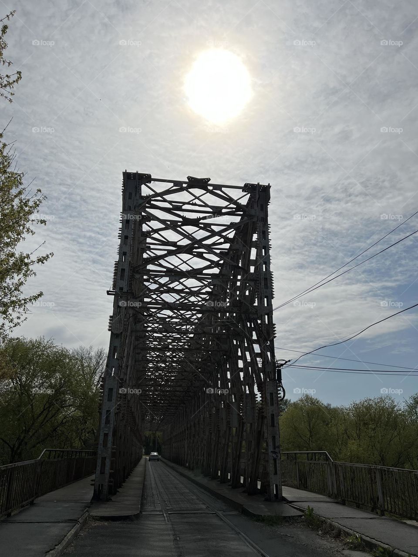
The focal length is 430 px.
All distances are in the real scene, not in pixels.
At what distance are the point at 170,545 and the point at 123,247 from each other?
9.97 meters

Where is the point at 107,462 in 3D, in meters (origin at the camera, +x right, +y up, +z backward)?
(-3.16, -5.74, -13.30)

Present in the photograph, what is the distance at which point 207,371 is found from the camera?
29.6m

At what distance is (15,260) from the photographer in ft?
33.5

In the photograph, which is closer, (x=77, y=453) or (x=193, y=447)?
(x=77, y=453)

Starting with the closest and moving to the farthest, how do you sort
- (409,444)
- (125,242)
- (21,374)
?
(125,242)
(21,374)
(409,444)

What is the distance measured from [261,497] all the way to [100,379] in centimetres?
670

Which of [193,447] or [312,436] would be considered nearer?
[193,447]

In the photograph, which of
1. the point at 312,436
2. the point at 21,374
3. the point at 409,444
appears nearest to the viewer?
the point at 21,374

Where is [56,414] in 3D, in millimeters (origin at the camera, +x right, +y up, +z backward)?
(-10615, -9491, -29734)

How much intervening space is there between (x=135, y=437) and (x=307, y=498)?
3391cm

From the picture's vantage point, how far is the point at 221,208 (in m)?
18.0

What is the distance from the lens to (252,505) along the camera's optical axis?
12.6 meters

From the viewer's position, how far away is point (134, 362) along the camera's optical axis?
2531cm

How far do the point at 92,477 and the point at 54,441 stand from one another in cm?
514

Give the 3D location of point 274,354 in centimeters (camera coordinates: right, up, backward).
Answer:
(228, -267, -1491)

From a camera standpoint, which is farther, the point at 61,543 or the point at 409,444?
the point at 409,444

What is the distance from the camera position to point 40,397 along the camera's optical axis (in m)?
28.9

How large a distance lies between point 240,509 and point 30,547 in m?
7.36

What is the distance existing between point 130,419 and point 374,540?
18.9 meters

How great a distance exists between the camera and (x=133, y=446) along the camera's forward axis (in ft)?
116

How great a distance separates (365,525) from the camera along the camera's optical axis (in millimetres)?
9078

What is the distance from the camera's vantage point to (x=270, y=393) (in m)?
14.3
